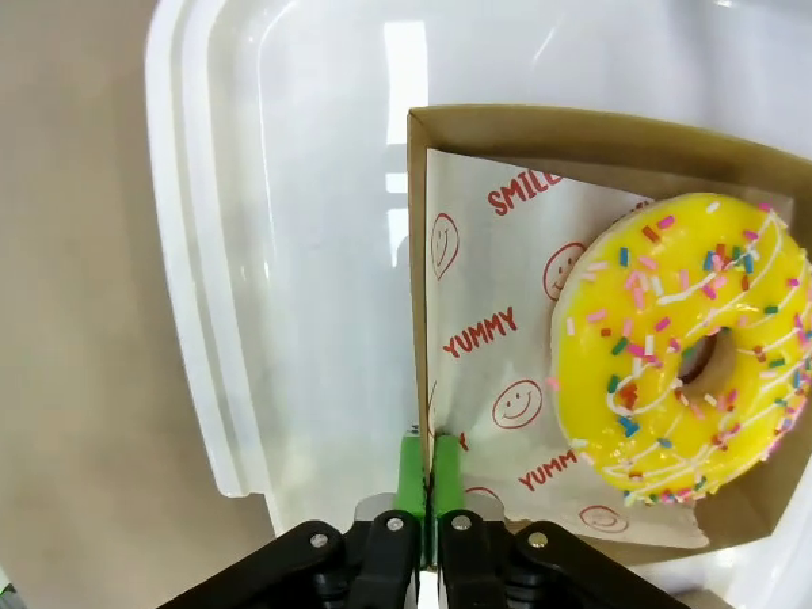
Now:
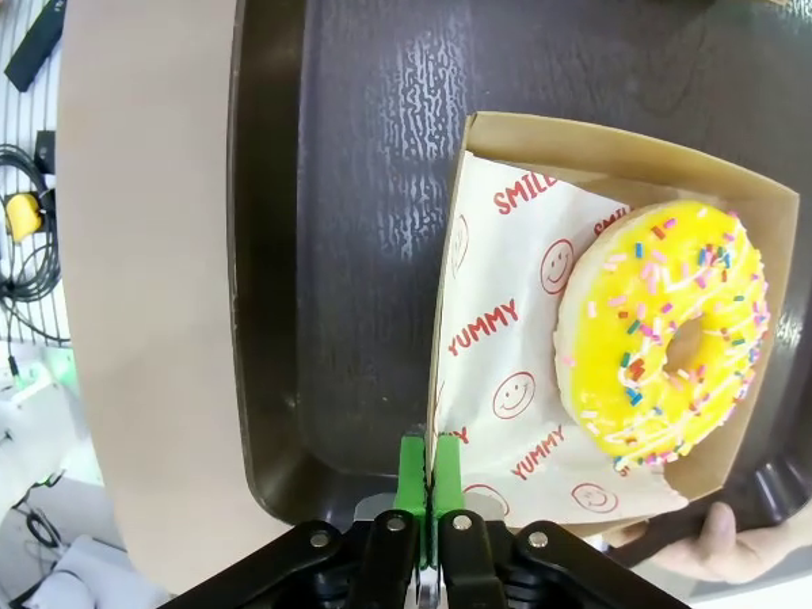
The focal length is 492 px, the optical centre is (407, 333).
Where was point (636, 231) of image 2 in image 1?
moved
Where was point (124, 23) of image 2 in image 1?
out of view
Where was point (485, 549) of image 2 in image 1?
on the gripper
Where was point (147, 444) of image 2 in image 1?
[73, 597]
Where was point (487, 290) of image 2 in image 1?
moved
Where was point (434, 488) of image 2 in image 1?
on the gripper
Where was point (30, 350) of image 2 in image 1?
out of view
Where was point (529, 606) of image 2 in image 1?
on the gripper
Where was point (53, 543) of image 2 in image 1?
hidden
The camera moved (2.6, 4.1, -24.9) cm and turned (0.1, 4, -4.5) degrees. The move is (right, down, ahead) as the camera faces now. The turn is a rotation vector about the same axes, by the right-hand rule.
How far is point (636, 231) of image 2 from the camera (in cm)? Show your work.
Same point in image 1: it moved, so can't triangulate
Depth by eye ≈ 13.1 cm
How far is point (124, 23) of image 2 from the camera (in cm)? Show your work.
Same point in image 1: out of view, so can't triangulate
Depth by eye ≈ 33.5 cm
